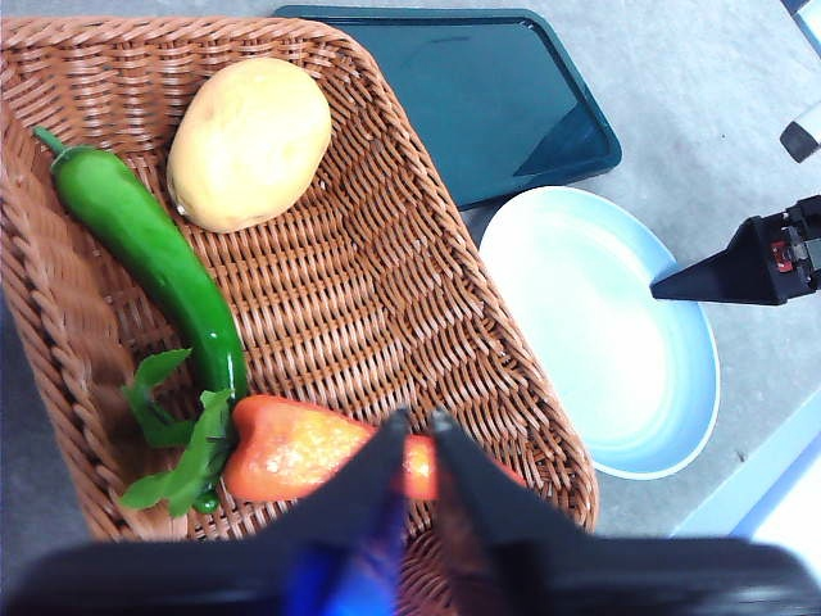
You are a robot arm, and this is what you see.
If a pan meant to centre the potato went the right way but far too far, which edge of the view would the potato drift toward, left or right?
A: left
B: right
B: right
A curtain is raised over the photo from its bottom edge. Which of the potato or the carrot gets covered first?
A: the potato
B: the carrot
B: the carrot
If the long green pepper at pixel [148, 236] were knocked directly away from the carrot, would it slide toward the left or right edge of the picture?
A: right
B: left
B: left
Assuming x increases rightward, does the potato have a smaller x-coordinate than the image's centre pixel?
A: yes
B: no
A: yes
